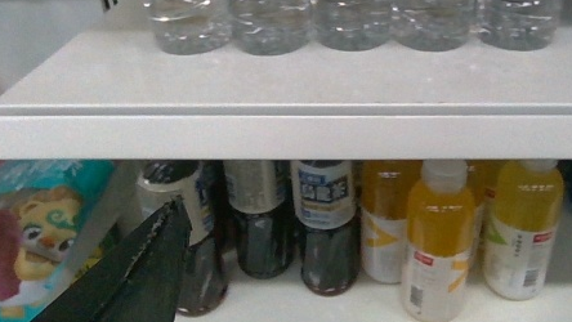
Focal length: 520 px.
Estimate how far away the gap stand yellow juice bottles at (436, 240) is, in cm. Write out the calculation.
Real size ~ 6.2 cm
Edge pixels: (407, 238), (472, 244)
Apparent size = sqrt((472 - 407)**2 + (244 - 238)**2) = 65 px
Distance = focal length * real size / apparent size = 520 * 6.2 / 65 = 49.6 cm
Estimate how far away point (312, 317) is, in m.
0.541
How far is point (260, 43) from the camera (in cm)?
39.5
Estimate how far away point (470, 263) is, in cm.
58.0
